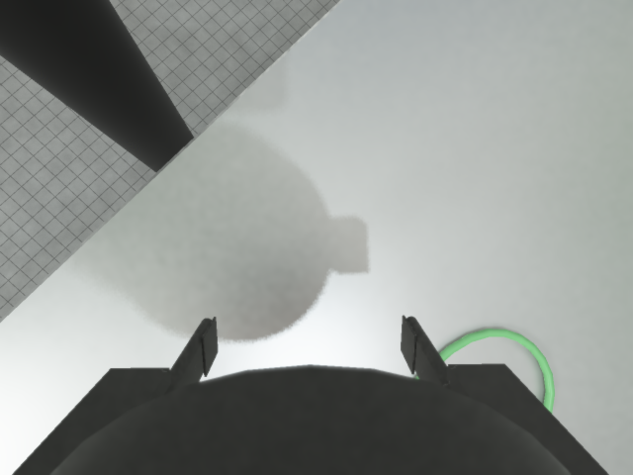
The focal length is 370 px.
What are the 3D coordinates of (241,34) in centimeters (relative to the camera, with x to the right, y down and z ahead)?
(-16.7, -45.4, 81.7)

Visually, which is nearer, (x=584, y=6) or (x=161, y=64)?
(x=584, y=6)

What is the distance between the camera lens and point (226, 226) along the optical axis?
19.3 cm

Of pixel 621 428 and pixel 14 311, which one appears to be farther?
pixel 621 428

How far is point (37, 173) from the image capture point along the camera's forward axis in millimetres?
747

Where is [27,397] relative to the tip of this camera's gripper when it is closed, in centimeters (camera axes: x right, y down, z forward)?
(-13.7, 4.4, 4.9)

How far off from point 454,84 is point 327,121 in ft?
0.260

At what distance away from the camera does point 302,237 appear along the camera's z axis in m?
0.198

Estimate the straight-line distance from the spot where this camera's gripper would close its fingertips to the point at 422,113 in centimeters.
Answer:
14.8

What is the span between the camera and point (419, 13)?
0.214 meters

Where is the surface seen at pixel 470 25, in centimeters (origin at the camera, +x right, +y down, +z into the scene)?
(9.1, -12.6, 21.8)

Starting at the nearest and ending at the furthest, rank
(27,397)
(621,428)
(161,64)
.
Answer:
(27,397) < (621,428) < (161,64)

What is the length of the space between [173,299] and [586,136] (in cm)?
25.8

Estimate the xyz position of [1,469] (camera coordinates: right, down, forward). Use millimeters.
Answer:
(-149, 110, 173)

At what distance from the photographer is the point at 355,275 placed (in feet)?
0.657

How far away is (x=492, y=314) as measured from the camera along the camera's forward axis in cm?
21.0

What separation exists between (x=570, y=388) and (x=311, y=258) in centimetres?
17.0

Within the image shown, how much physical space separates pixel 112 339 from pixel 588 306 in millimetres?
267

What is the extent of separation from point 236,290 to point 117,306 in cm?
5.9

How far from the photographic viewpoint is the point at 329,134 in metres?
0.203

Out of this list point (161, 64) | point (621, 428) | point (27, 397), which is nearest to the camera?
point (27, 397)

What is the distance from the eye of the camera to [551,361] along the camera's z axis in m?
0.213

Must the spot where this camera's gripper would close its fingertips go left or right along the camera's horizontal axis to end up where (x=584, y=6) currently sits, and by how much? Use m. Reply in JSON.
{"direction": "right", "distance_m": 0.169}

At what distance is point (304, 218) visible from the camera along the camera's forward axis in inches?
7.81

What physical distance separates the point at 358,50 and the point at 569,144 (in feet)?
0.457

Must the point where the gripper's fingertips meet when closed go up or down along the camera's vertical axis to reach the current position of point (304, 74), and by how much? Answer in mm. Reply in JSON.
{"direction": "up", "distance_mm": 124}
